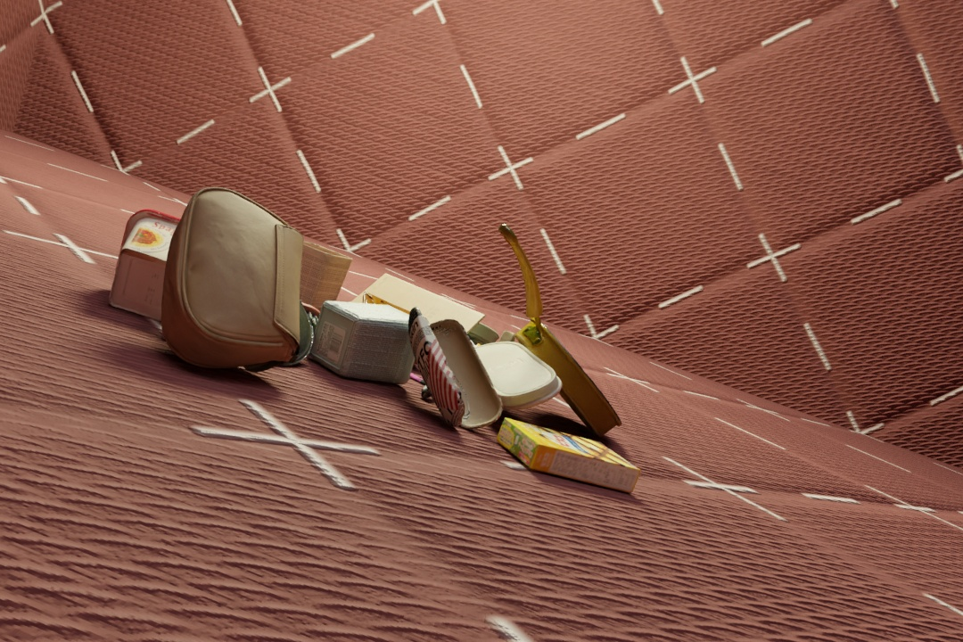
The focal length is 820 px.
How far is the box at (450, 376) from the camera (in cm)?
97.9
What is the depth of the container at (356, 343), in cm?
104.5
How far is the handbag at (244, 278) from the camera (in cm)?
87.9
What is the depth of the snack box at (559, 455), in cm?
92.5
